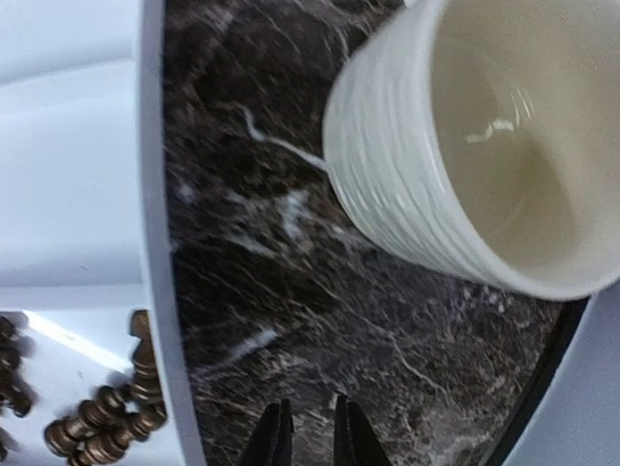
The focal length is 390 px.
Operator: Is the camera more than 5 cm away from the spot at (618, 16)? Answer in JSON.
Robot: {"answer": true}
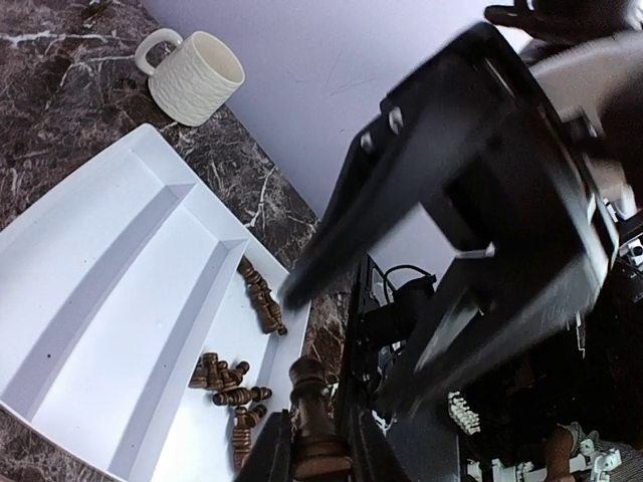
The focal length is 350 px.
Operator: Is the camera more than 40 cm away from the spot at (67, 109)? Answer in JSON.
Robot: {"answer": false}
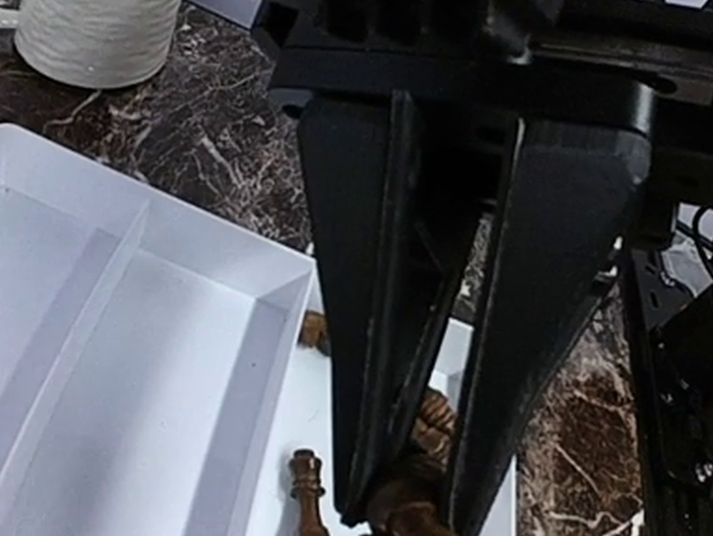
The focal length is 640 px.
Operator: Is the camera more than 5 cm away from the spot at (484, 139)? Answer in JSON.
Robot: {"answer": true}
